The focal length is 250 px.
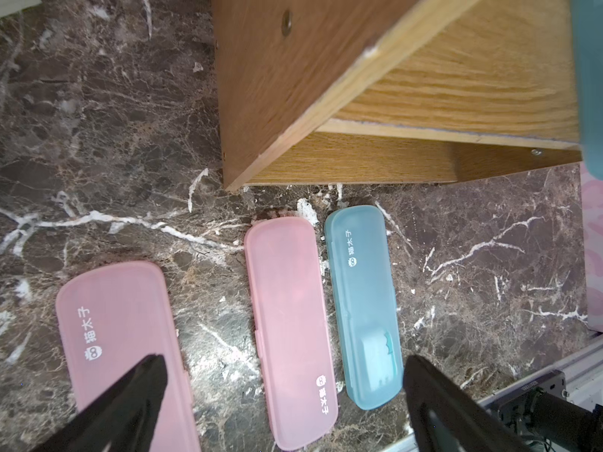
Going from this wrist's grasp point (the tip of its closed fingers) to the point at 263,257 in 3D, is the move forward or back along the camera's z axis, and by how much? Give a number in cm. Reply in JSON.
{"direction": "forward", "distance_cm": 14.9}

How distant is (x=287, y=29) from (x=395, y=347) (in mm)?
319

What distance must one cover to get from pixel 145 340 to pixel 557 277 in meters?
0.679

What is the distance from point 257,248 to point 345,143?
14.5cm

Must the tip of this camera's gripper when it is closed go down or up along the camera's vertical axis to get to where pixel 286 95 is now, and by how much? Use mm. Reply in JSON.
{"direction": "up", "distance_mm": 100}

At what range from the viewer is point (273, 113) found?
11.4 cm

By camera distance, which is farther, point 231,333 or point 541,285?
point 541,285

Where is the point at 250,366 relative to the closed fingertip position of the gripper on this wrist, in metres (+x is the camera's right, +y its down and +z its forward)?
(-0.046, 0.083, 0.158)

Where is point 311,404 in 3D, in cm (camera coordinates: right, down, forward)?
(0.9, 17.1, 26.1)

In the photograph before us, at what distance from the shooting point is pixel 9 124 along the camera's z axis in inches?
6.90

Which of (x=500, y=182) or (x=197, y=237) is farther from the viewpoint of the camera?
(x=500, y=182)

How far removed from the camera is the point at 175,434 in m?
0.205

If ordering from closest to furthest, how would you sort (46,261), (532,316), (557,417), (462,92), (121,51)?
1. (462,92)
2. (46,261)
3. (121,51)
4. (557,417)
5. (532,316)

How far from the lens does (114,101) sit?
0.205m

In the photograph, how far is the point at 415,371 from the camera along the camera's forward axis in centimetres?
9.8

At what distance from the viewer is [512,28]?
146 mm

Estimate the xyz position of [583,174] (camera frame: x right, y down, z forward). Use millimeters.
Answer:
(575, -98, 561)

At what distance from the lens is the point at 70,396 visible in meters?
0.189

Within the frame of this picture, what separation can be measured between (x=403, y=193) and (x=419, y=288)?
0.122 m

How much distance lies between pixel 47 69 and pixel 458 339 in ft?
1.787

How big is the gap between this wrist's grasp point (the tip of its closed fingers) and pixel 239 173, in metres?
0.128

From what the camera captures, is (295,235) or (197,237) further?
(295,235)

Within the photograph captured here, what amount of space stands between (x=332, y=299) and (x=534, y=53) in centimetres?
24.4

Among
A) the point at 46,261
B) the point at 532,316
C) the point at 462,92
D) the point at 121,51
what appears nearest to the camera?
the point at 462,92

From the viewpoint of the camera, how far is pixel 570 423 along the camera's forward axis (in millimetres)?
399

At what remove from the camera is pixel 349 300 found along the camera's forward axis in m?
0.277

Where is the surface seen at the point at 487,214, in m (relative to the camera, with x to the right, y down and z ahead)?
(0.291, -0.017, 0.421)
